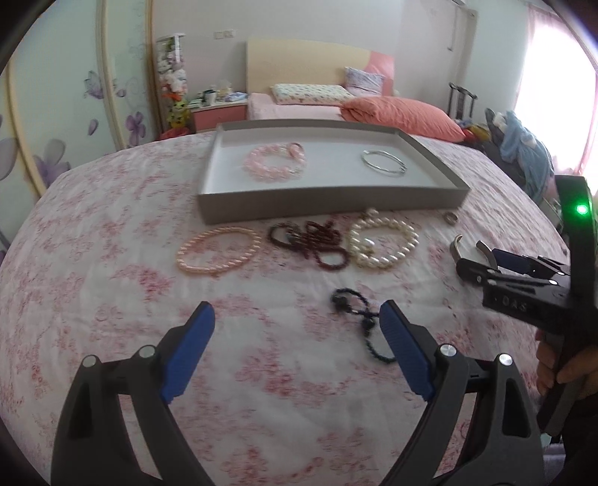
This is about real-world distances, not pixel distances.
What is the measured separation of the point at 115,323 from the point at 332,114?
5.466 ft

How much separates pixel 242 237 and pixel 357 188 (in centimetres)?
11.4

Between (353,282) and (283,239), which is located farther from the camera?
(283,239)

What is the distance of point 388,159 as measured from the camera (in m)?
0.33

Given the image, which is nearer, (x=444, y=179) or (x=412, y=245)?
(x=412, y=245)

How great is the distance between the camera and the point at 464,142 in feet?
5.41

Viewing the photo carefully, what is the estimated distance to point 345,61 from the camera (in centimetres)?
163.4

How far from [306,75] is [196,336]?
2262mm

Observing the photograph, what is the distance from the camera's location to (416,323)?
15.0 cm

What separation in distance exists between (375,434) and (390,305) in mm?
86

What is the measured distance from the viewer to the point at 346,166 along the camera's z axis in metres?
0.30

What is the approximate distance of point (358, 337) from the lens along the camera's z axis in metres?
0.14

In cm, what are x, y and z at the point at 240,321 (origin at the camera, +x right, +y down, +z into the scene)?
(-3.9, 5.2, 14.7)

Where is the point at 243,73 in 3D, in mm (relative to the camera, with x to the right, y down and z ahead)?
(-495, -1544, 1616)

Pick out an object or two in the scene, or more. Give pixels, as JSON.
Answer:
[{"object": "black bead strand", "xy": [368, 323]}]

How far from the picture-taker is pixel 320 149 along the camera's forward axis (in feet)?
1.07

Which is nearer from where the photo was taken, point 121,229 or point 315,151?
point 121,229

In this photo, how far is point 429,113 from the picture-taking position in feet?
3.45
